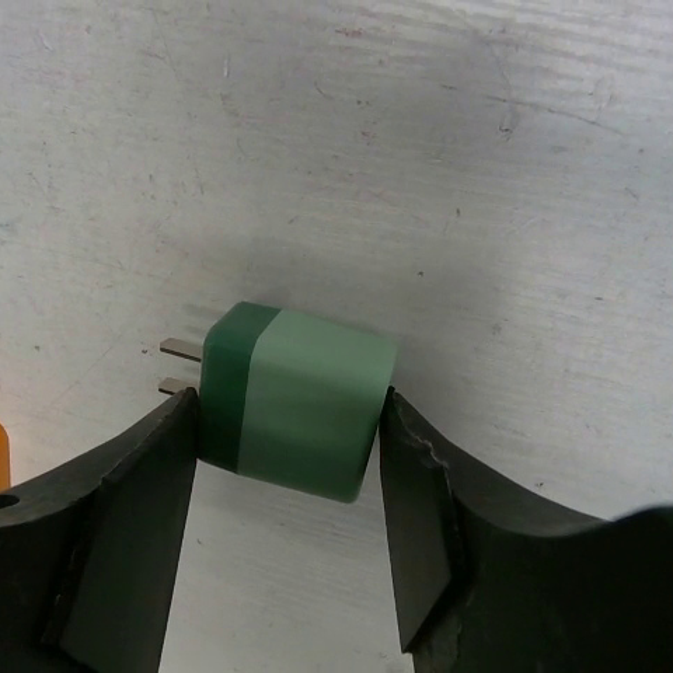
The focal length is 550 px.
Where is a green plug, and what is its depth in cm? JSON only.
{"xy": [295, 382], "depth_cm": 12.8}
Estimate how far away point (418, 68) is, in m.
0.12
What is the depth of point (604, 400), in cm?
14.1
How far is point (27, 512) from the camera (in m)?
0.07
